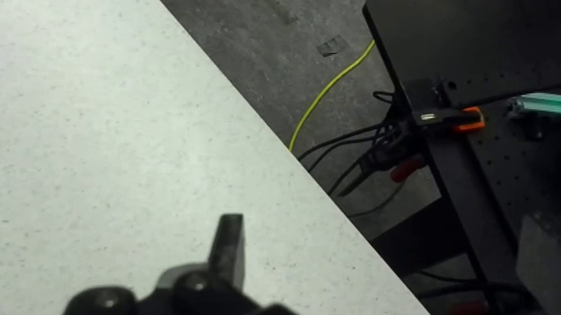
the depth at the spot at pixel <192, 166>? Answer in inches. Around 15.0 inches.
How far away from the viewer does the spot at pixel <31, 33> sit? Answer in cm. 39.3 centimeters or so.
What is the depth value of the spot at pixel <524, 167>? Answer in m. Looks like 0.591 meters.
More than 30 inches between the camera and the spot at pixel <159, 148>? No
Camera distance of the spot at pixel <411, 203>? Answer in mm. Around 1472 millimeters.
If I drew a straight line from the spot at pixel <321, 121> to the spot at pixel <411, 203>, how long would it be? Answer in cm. Estimated: 35.2 centimeters.
